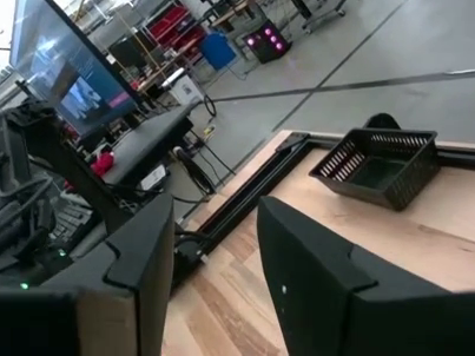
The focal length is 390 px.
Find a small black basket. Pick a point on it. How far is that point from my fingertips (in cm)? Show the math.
Where the fingertips would meet: pixel (218, 211), depth ≈ 10.9 cm
Small black basket: pixel (377, 167), depth ≈ 58.9 cm
Ahead = object depth - fingertip depth = 58.9 - 10.9 = 48.0 cm
Right of the fingertips ≈ 29.2 cm
Down from the fingertips ≈ 1.6 cm
Distance = √(ahead² + right² + down²) = √(48.0² + 29.2² + 1.6²) = 56.2 cm
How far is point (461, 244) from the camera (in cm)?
40.5
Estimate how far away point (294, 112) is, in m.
3.431
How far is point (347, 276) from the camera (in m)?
0.063
